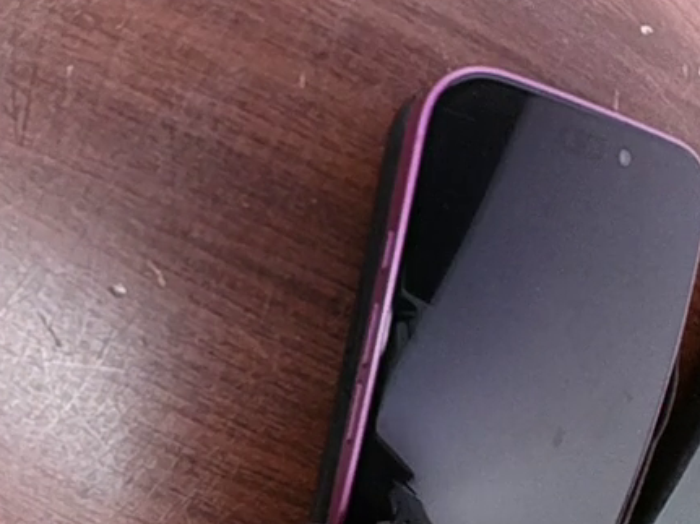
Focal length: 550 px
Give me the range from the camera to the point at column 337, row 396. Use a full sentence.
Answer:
In camera coordinates, the point at column 337, row 396 has a depth of 109 millimetres.
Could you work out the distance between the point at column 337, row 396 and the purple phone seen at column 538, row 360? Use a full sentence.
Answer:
The actual distance between the point at column 337, row 396 and the purple phone seen at column 538, row 360 is close to 40 millimetres.
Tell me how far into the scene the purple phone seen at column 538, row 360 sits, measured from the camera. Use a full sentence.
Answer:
Seen from the camera, the purple phone seen at column 538, row 360 lies at a depth of 101 millimetres.
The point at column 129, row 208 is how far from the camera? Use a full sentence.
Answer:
The picture puts the point at column 129, row 208 at a depth of 99 millimetres.
